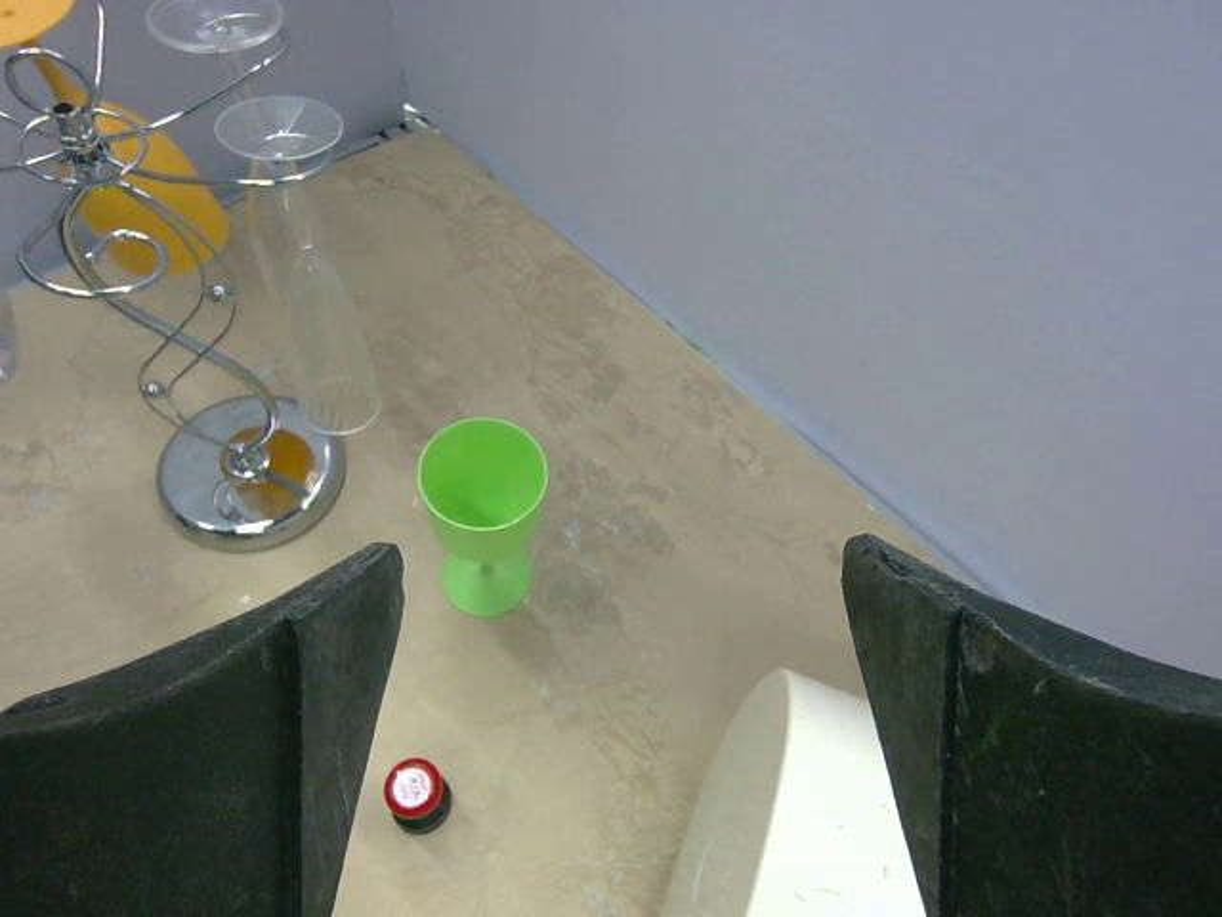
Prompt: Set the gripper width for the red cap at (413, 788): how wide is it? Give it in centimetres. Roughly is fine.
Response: That'd be about 3 centimetres.

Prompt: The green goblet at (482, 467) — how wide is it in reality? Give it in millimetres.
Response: Best guess: 68 millimetres.

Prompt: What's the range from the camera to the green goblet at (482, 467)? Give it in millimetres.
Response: It's 533 millimetres away.

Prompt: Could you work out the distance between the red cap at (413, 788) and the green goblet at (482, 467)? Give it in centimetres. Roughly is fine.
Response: Just about 21 centimetres.

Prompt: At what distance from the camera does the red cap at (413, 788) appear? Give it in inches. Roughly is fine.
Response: About 18 inches from the camera.

